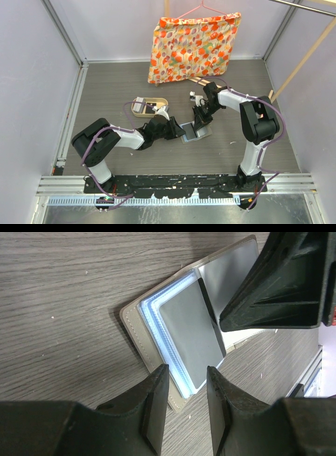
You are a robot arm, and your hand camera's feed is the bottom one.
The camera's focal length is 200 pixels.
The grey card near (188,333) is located 3.2 centimeters from the end effector's fingertips.
